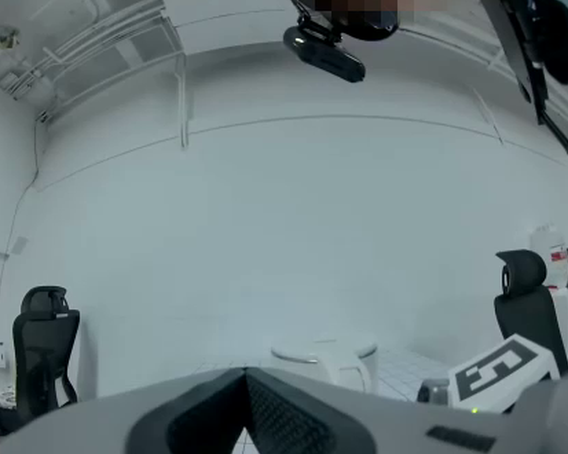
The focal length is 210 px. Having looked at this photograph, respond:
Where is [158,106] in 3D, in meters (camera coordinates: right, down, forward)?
(-0.748, -0.811, 1.127)

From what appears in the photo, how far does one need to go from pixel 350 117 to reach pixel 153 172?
3.600ft

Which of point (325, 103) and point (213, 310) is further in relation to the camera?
point (325, 103)

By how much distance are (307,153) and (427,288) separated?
86.3 cm

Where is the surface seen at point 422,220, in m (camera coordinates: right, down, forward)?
(0.689, -0.052, 0.986)

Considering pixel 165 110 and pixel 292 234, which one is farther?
pixel 165 110

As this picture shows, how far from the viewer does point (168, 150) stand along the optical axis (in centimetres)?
103.8

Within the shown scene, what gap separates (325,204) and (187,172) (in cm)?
70.0

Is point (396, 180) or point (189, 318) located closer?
point (189, 318)

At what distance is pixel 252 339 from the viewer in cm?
81.0

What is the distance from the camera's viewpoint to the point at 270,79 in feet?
3.867

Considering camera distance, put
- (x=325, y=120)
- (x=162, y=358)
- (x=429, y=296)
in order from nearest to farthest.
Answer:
(x=162, y=358)
(x=429, y=296)
(x=325, y=120)

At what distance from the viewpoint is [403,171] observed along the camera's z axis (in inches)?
41.10

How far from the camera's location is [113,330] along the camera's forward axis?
30.16 inches

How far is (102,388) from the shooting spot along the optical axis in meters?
0.660

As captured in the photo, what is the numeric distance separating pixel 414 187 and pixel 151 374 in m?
1.637

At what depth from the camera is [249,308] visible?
2.773 ft

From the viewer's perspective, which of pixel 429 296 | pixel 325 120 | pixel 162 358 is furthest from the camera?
pixel 325 120

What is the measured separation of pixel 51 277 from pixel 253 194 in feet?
4.627

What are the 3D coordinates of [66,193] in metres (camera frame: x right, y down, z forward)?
(-1.422, -0.315, 0.956)

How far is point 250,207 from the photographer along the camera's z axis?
96.5 centimetres

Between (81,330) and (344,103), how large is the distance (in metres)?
1.999

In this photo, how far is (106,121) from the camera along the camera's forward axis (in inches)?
43.40
